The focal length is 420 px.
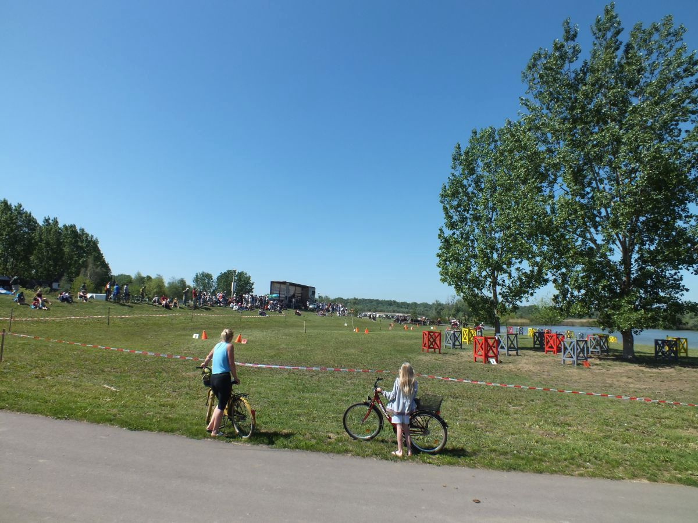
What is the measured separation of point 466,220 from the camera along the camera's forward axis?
34531 millimetres

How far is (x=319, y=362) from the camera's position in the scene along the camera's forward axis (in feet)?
59.1

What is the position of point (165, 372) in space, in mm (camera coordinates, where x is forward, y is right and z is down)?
(13328, -5860, 3538)

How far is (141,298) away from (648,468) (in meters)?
47.5

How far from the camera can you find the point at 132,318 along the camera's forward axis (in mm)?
32625

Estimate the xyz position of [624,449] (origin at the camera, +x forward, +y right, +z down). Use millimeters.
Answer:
(7809, 5152, 3520)

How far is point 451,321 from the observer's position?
6488cm

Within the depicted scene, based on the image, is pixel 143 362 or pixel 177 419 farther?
pixel 143 362

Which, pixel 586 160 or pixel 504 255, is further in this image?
pixel 504 255

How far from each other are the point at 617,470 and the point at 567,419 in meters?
3.49

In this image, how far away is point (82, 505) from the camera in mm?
4453

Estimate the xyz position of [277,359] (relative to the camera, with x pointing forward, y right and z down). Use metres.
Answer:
(18.28, -3.15, 4.29)

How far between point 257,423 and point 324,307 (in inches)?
2605

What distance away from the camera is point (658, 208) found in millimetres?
21641

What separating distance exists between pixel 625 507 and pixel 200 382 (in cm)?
1039

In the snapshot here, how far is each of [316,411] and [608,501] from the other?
18.9 ft

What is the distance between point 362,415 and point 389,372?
859 centimetres

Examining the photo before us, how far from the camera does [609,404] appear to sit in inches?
477

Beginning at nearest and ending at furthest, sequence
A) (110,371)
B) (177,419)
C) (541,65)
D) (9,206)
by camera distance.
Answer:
(177,419), (110,371), (541,65), (9,206)

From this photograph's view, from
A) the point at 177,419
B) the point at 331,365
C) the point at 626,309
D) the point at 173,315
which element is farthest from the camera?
the point at 173,315

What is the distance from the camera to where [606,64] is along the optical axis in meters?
24.4

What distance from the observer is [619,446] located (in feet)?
26.3

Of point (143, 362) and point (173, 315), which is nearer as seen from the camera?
point (143, 362)
